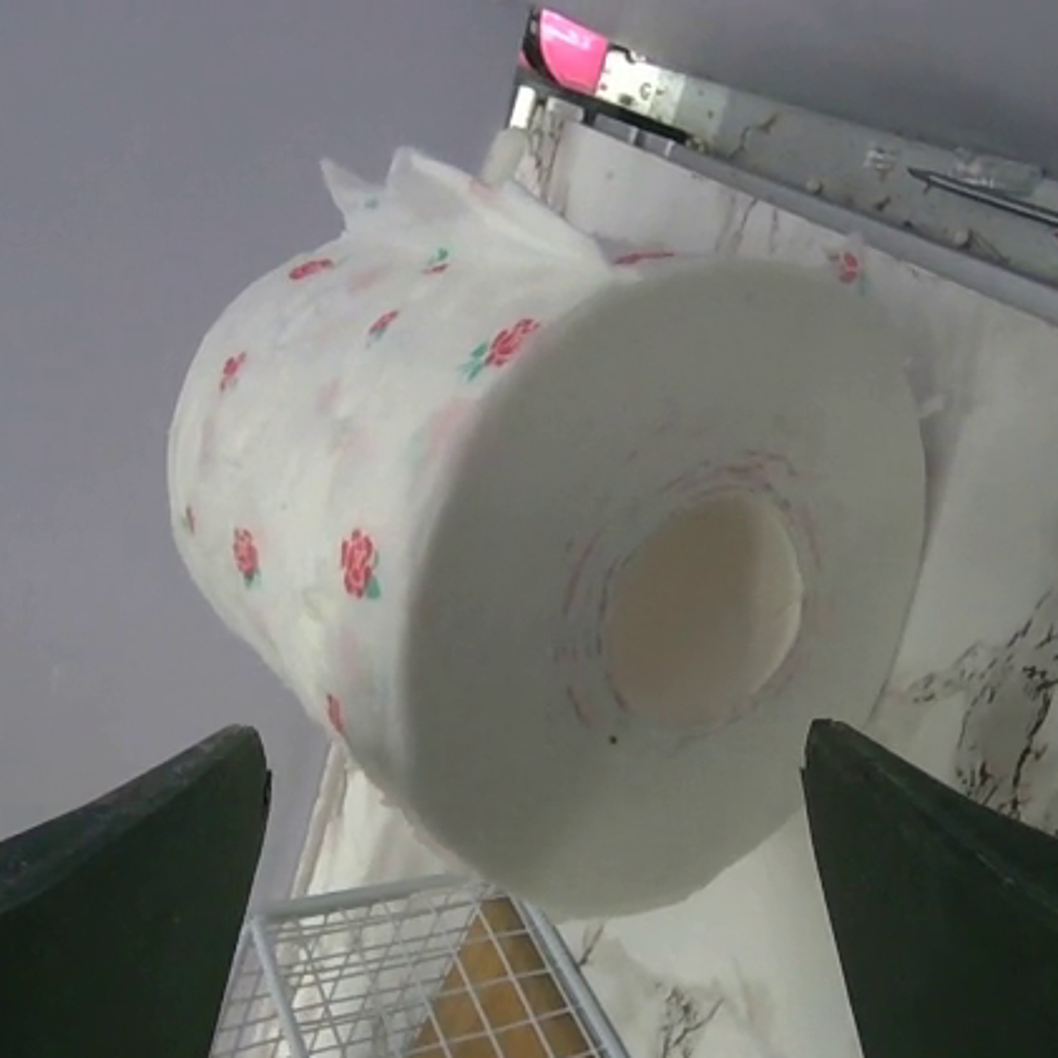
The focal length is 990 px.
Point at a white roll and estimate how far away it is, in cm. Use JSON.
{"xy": [556, 513], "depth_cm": 13.5}
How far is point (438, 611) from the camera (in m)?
0.131
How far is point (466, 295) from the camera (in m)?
0.142
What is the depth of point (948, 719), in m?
0.184
